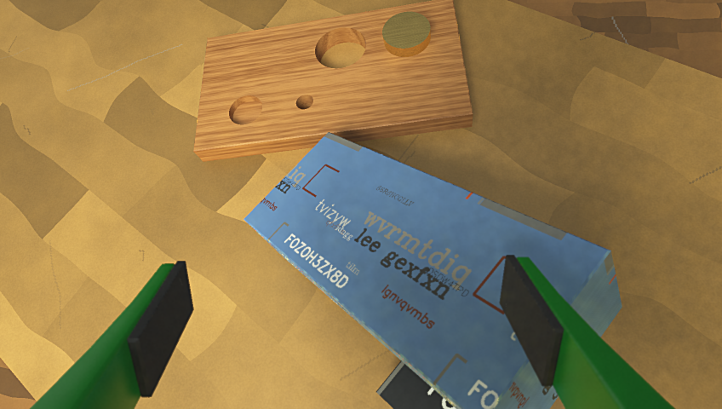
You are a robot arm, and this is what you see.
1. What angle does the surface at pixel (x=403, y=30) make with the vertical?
90 deg
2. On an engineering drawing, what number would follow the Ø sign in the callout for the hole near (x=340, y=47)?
3 cm
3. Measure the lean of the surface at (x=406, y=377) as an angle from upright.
90 deg
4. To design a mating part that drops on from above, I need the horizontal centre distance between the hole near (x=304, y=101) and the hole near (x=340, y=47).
4 cm
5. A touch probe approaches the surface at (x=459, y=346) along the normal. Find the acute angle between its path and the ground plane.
66 deg
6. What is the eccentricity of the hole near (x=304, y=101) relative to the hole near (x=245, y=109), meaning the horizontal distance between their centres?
3 cm
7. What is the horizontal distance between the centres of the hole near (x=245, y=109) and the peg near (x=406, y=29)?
9 cm
